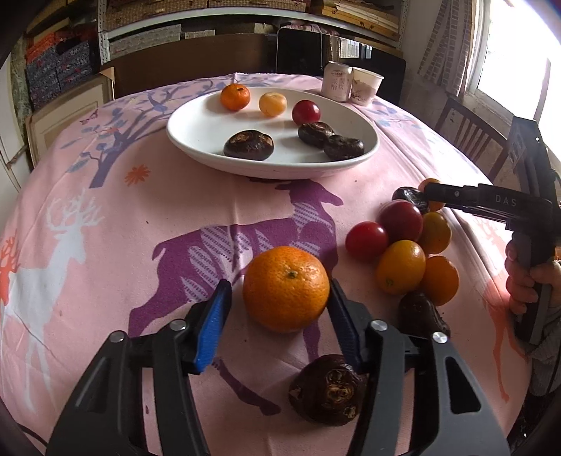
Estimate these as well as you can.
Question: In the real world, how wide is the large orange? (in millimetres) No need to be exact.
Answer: approximately 43 millimetres

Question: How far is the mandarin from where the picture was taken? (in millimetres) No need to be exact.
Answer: approximately 265 millimetres

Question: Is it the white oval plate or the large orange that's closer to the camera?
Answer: the large orange

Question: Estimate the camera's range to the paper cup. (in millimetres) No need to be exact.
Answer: approximately 369 millimetres

